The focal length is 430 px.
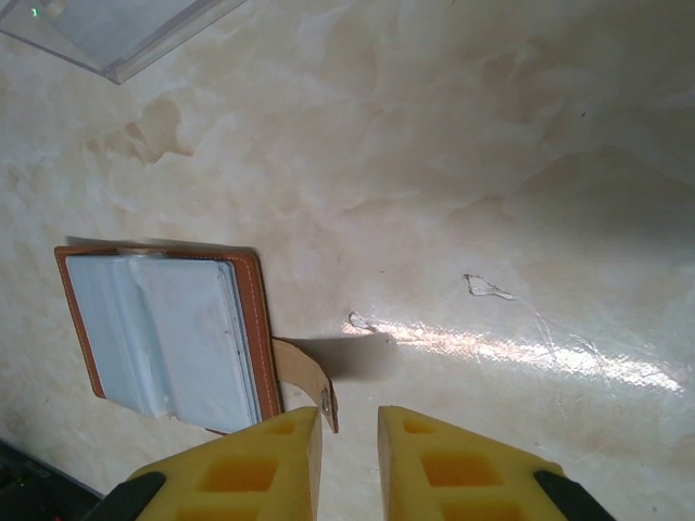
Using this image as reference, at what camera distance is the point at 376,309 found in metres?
0.167

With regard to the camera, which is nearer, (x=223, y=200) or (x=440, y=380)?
(x=440, y=380)

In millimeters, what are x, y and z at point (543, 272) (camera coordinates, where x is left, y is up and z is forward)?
(-61, -2, 132)

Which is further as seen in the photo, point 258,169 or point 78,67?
point 78,67

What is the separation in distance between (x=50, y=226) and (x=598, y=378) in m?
0.308

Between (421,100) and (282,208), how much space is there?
0.070 metres

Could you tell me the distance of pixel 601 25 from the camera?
0.108 metres

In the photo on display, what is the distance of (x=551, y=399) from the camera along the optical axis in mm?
142

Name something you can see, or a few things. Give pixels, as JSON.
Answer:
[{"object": "clear tray", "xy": [110, 27]}]

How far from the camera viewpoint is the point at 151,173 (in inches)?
8.19

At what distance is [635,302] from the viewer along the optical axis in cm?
12.2

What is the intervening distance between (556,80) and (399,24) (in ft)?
0.165

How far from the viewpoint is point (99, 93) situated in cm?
21.0

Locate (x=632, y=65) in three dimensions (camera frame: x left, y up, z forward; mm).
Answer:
(-72, 50, 107)

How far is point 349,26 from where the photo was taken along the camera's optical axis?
13.9 cm

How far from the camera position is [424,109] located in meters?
0.135

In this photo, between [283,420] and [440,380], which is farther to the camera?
[440,380]

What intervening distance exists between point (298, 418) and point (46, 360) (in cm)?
34.2
